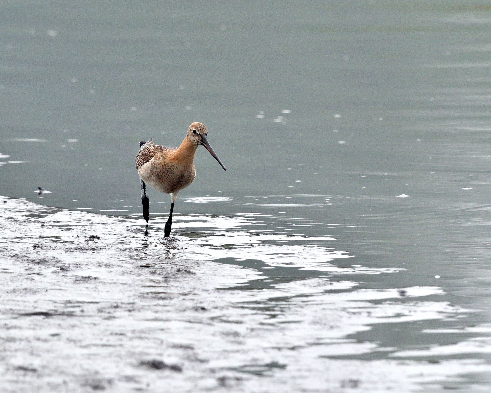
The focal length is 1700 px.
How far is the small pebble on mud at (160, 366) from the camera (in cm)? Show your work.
Opposite edges: (140, 361), (182, 368)
Physical size ≈ 25.0 cm
Size in pixels = √((182 - 140)² + (368 - 361)²) = 43 px
Distance = focal length · physical size / size in pixels = 1700 · 25.0 / 43 = 988.4 cm
